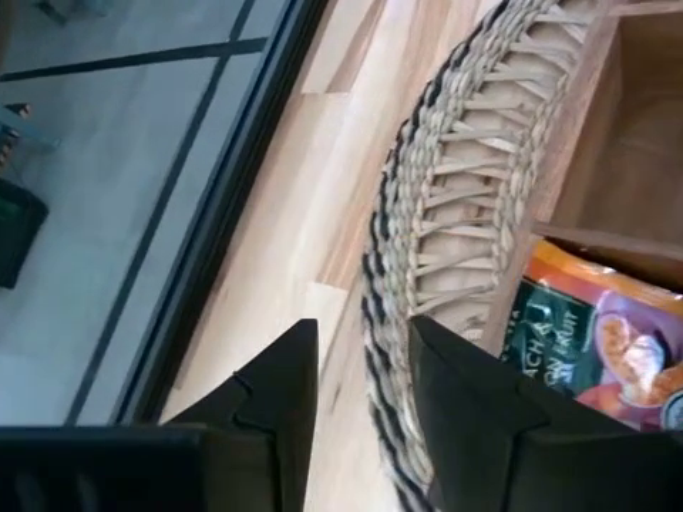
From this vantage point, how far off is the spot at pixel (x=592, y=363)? Maybe 0.130 metres.
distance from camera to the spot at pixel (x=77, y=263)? I'd estimate 1.944 metres.
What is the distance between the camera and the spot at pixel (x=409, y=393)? It's 0.197 metres away.
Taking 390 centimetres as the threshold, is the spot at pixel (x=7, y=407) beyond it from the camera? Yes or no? No
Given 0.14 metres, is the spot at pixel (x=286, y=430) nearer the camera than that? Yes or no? Yes
